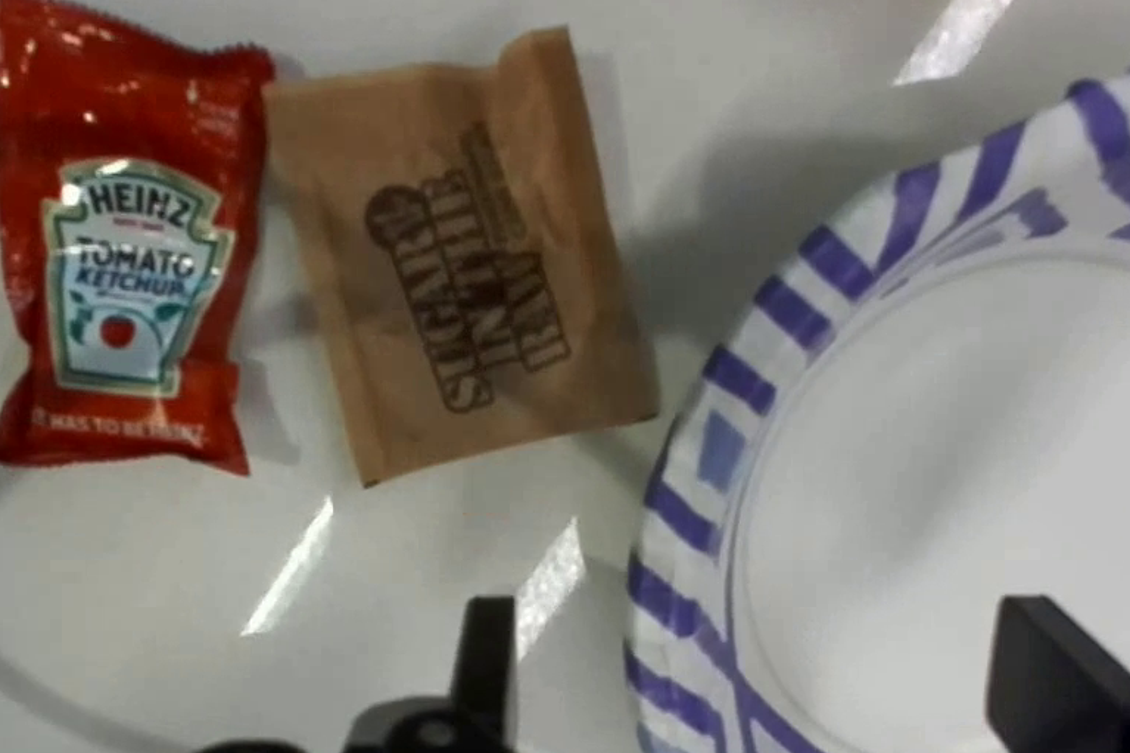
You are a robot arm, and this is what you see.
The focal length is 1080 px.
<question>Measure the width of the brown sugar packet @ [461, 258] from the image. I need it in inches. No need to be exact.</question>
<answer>approximately 2 inches</answer>
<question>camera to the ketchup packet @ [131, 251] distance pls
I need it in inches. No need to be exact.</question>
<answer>approximately 6 inches</answer>
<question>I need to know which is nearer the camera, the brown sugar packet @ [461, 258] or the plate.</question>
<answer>the brown sugar packet</answer>
